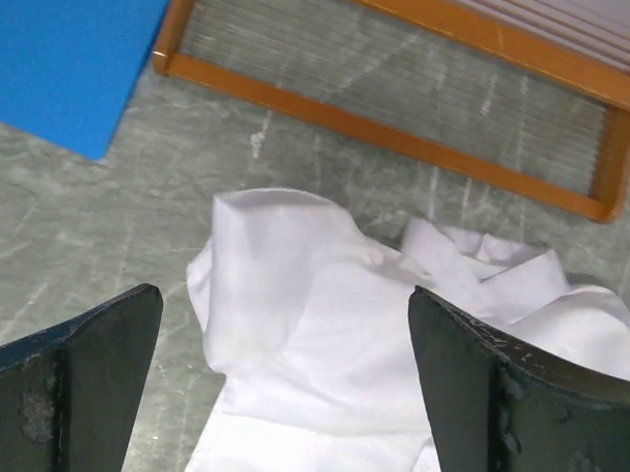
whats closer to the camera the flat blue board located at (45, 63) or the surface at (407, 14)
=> the surface at (407, 14)
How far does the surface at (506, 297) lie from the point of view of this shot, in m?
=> ~0.461 meters
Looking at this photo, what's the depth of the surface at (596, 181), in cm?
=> ~50.5 centimeters
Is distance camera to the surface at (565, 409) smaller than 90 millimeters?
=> yes
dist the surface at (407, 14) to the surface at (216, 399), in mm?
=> ~357 millimeters
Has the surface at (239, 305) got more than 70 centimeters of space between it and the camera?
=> no
